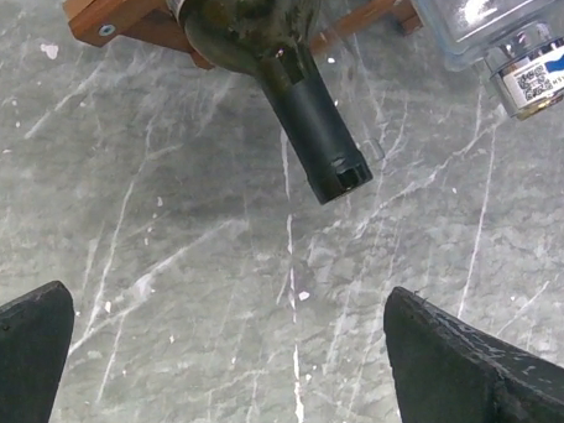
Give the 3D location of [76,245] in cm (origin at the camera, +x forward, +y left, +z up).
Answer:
(35.5, 14.1, -2.3)

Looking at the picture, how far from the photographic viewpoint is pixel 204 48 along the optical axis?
0.269 m

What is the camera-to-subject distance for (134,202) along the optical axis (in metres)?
0.377

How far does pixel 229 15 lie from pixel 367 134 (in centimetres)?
23.6

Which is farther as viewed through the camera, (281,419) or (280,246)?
(280,246)

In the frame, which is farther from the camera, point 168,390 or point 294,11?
point 168,390

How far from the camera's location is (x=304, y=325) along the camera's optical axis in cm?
40.3

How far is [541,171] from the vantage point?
533mm

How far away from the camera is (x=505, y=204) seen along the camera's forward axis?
50.6cm

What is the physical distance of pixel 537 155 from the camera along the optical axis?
0.537 m

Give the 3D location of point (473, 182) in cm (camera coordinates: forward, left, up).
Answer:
(49.7, -17.3, 2.6)

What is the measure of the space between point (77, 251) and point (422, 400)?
0.292m

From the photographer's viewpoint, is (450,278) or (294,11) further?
(450,278)

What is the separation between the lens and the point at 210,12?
0.253 meters

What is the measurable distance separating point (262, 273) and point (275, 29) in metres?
0.195

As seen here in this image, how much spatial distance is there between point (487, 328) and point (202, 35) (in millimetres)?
350

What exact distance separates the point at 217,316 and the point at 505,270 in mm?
269

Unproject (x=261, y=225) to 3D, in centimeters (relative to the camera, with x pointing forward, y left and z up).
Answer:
(40.9, 1.6, -1.1)

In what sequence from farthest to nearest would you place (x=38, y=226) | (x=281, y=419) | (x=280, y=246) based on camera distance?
1. (x=280, y=246)
2. (x=281, y=419)
3. (x=38, y=226)

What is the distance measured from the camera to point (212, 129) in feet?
1.355

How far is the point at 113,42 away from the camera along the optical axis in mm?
400

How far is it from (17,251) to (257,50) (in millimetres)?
208

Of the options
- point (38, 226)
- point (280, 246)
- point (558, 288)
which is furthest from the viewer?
point (558, 288)
